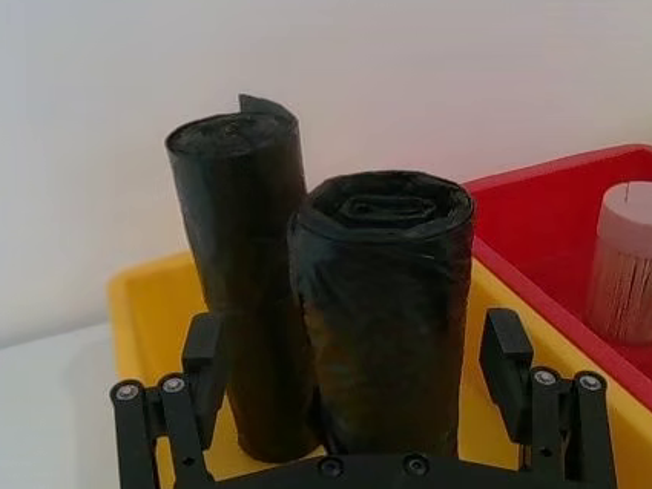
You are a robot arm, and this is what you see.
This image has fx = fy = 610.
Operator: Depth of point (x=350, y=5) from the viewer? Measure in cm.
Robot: Point (x=350, y=5) sits about 37.9 cm away.
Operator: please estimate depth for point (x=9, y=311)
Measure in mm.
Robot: Roughly 397 mm.
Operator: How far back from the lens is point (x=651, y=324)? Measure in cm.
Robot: It's about 35.8 cm away.
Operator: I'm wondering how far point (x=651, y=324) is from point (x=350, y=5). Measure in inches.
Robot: Roughly 10.6 in in a straight line.
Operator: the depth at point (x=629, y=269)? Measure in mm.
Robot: Estimated at 344 mm.
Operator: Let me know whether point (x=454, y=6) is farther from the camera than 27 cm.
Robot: yes
